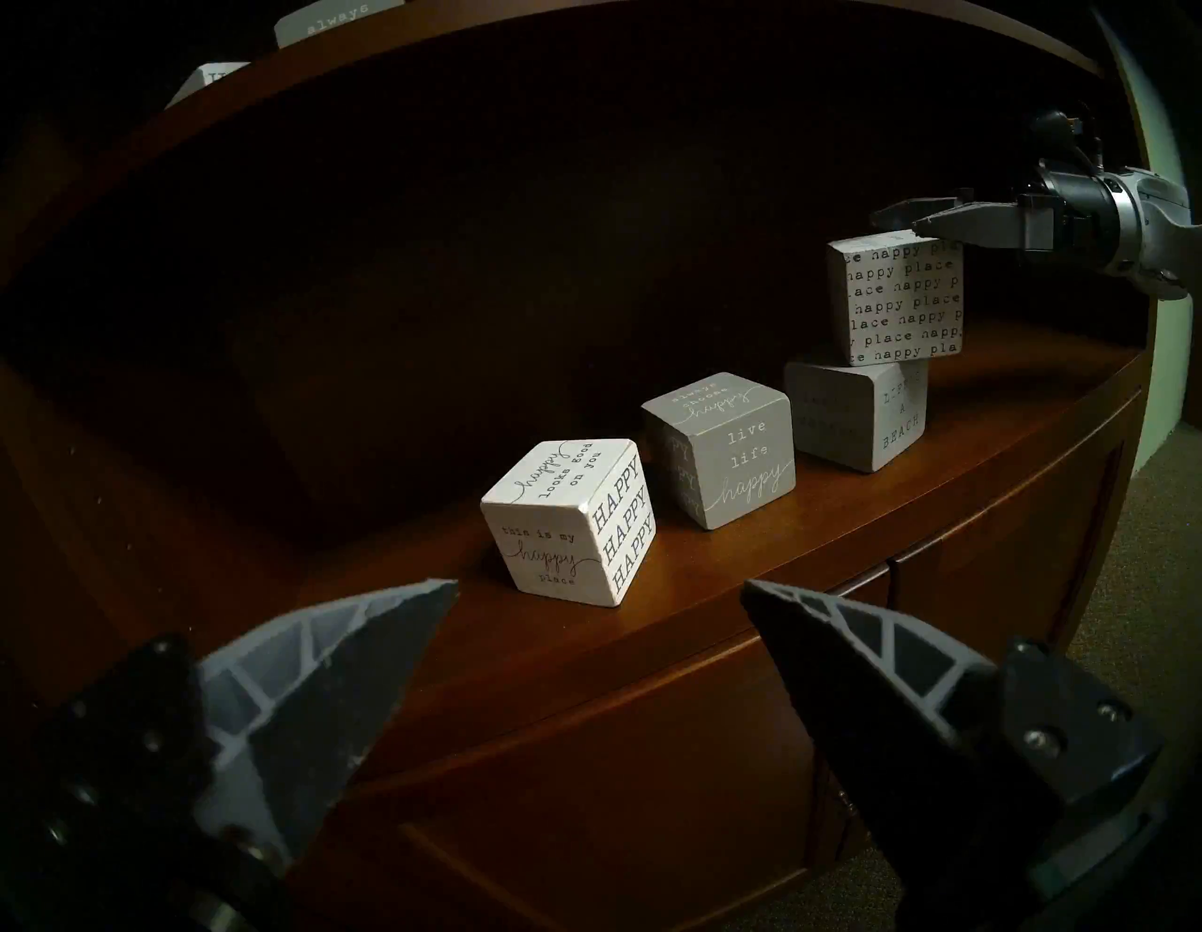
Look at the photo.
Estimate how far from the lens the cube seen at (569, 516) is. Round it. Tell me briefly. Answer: It's roughly 0.25 metres from the lens.
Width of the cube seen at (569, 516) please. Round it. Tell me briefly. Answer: 0.11 metres
